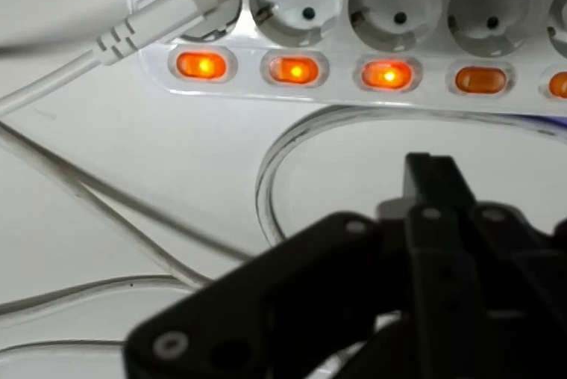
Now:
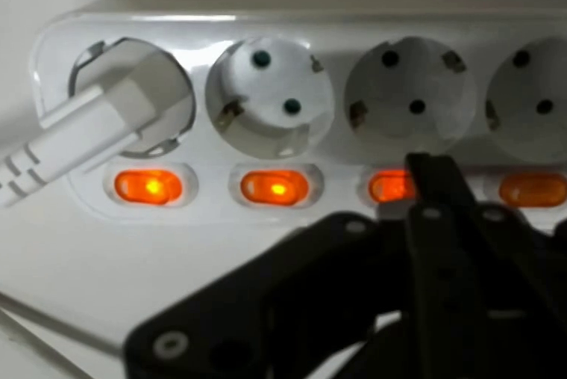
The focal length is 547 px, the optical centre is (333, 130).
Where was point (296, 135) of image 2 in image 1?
[311, 34]
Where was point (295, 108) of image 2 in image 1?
[311, 15]
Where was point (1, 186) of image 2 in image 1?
[106, 49]
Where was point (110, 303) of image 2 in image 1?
[153, 173]
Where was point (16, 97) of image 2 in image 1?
[95, 0]
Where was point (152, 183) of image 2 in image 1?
[204, 62]
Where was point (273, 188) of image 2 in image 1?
[292, 70]
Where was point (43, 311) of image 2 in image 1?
[100, 178]
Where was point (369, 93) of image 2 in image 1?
[366, 5]
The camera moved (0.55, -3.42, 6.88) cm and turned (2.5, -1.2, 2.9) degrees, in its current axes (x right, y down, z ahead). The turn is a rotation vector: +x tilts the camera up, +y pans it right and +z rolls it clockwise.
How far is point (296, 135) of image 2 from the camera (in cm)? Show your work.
Same point in image 1: (311, 34)
Lens distortion: small
With the camera's turn undone = (311, 34) rotated by (-2.5, 1.2, -2.9) degrees = (318, 59)
Shift in y = 59 - 135 = -76 px
Pixels from centre = 59 - 130 = -71 px
Depth = (focal length * move down - pixels from centre * move ahead) / shift = (547 * (-3.42) - (-71) * 6.88) / (-76) = (-1870.74 - (-488.48)) / (-76) = -1382.26 / (-76) = 18.2 cm
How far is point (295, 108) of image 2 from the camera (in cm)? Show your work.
Same point in image 1: (311, 15)
Lens distortion: small
With the camera's turn undone = (311, 15) rotated by (-2.5, 1.2, -2.9) degrees = (317, 41)
Shift in y = 41 - 108 = -67 px
Pixels from centre = 41 - 130 = -89 px
Depth = (focal length * move down - pixels from centre * move ahead) / shift = (547 * (-3.42) - (-89) * 6.88) / (-67) = (-1870.74 - (-612.32)) / (-67) = -1258.42 / (-67) = 18.8 cm
